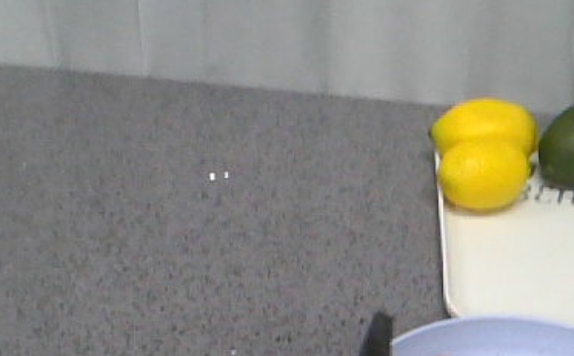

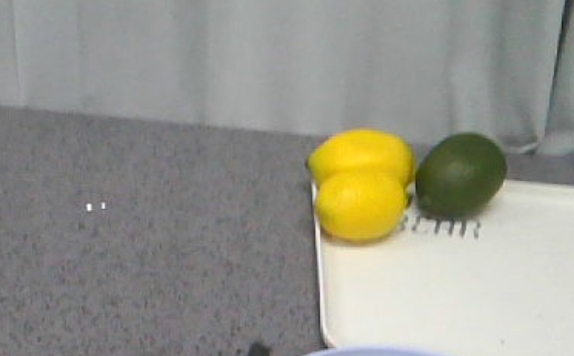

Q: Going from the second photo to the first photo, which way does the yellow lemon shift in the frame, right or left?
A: right
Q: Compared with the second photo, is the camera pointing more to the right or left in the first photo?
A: left
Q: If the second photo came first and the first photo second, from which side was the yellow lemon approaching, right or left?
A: left
